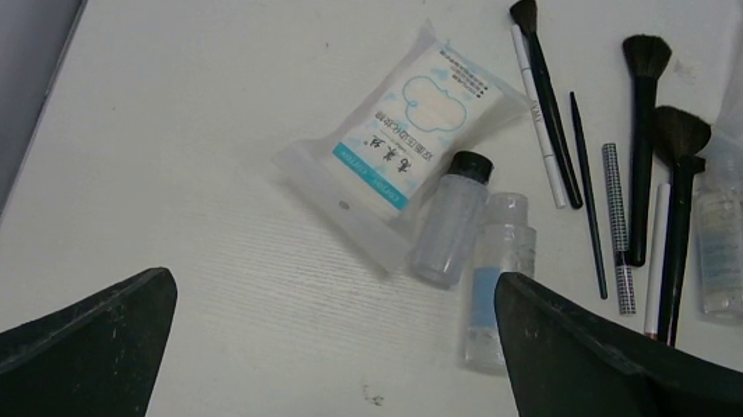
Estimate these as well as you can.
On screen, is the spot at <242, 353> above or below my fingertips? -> Below.
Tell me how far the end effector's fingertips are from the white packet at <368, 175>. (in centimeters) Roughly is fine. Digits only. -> 22
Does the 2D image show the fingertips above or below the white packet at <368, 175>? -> Below.
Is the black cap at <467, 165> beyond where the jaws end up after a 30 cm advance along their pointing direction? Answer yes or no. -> No.
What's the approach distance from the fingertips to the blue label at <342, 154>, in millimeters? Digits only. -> 187
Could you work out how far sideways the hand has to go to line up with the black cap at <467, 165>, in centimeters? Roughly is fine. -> 8 right
